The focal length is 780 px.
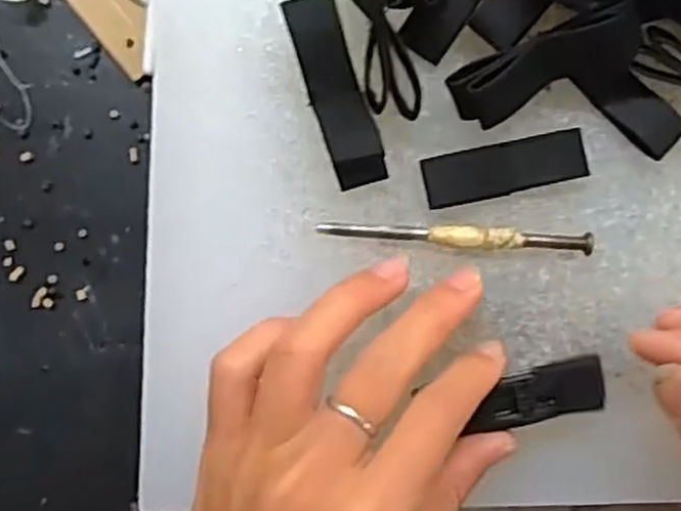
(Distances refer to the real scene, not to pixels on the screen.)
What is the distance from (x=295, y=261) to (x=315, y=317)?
0.142 ft

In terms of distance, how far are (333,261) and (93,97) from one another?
12.2cm

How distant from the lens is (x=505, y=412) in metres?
0.253

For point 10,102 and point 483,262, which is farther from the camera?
point 10,102

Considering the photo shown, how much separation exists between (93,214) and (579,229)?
0.186 meters

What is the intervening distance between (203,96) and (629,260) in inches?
6.23

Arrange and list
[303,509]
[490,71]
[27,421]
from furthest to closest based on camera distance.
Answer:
1. [27,421]
2. [490,71]
3. [303,509]

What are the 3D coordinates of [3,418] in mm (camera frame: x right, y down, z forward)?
(-122, 60, 317)

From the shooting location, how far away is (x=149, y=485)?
0.271 metres

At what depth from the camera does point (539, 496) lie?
0.288m

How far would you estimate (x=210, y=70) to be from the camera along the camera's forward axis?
27.2 centimetres

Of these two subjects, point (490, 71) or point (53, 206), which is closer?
point (490, 71)

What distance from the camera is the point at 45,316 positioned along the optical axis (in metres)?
0.319

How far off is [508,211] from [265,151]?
0.086 metres

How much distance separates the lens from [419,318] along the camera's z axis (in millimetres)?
241

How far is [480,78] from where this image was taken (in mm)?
251

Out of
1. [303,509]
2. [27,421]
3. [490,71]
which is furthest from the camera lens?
[27,421]

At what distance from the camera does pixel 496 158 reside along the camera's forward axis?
263 mm

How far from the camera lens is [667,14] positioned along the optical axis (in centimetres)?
27.2

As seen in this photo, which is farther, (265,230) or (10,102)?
(10,102)

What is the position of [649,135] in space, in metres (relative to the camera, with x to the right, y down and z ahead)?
(0.108, -0.042, 0.260)

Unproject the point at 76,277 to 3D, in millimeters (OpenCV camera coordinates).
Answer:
(-99, 8, 321)

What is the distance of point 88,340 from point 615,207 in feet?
0.671
